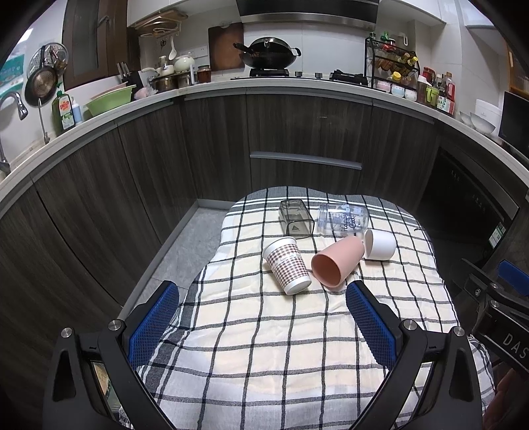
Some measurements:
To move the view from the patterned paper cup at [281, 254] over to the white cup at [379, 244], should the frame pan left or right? right
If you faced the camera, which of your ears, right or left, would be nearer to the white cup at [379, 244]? left
